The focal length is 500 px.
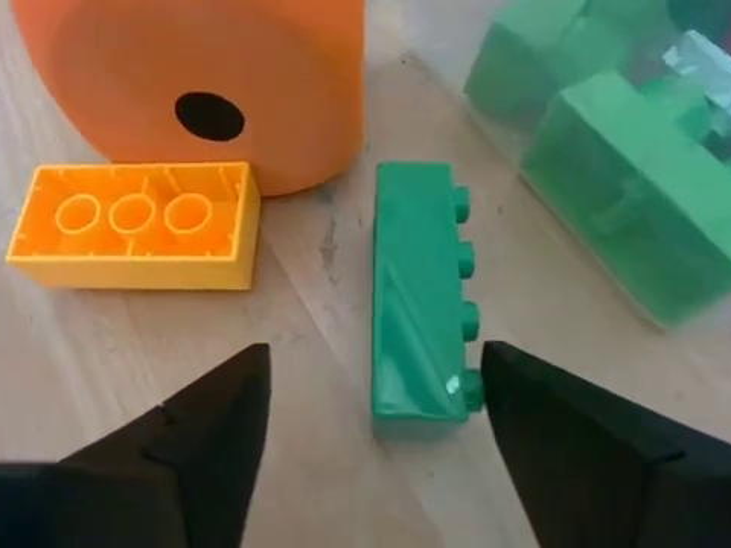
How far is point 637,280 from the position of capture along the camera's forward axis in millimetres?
145

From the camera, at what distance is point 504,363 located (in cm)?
9.5

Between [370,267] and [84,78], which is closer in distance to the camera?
[84,78]

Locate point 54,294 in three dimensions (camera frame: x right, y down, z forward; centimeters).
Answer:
(-9.7, 0.6, 14.4)

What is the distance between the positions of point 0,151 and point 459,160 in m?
0.165

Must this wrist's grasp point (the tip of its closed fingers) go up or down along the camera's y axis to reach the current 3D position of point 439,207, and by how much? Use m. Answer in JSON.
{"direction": "up", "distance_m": 0.035}

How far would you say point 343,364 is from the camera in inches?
5.36

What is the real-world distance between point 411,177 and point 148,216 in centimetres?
7.5

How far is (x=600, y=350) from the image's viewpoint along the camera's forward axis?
0.454 feet

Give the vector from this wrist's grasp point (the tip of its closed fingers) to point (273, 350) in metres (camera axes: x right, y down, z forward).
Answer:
(-0.028, 0.003, 0.028)

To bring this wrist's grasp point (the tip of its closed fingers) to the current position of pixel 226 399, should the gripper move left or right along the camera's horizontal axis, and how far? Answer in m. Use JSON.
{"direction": "left", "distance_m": 0.023}

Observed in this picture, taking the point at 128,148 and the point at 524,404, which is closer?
the point at 524,404

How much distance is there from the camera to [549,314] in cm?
14.3

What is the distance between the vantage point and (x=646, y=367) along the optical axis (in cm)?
13.6

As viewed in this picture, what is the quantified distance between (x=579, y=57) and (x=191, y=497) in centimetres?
15.2

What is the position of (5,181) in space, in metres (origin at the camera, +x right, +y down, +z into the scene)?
(-0.128, -0.033, 0.163)

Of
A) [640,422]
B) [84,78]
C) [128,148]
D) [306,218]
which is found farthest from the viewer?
[306,218]

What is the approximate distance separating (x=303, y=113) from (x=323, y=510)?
9.9cm

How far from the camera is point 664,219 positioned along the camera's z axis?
13.1cm

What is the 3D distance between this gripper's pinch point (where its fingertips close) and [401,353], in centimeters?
0.8

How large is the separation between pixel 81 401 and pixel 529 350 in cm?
12.5

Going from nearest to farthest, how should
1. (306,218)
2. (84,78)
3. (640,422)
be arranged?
1. (640,422)
2. (84,78)
3. (306,218)

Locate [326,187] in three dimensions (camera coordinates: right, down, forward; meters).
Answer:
(-0.013, -0.028, 0.161)

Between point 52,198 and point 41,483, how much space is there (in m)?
0.127

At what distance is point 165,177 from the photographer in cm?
13.6

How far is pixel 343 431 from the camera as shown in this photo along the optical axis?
0.128 m
